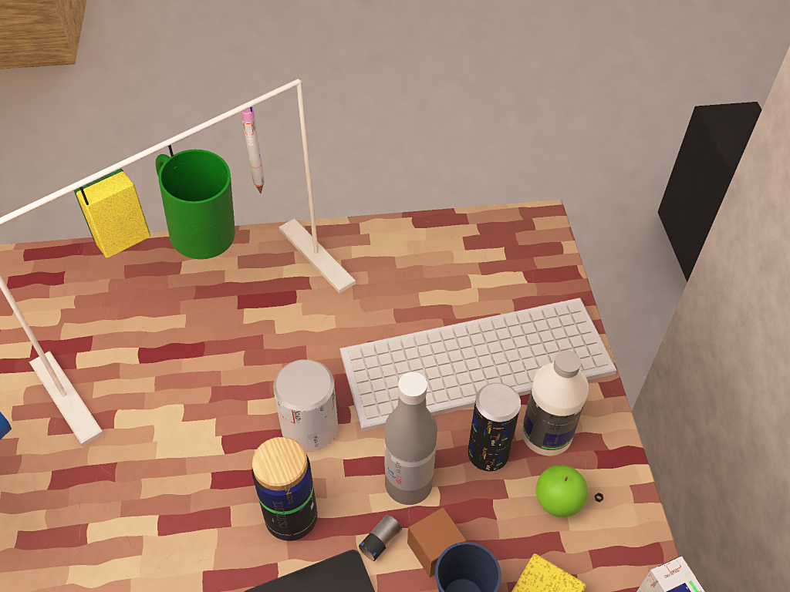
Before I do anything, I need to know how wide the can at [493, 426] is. ~5.1 centimeters
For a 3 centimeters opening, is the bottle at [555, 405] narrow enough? no
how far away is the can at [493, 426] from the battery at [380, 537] ~18.7 centimeters
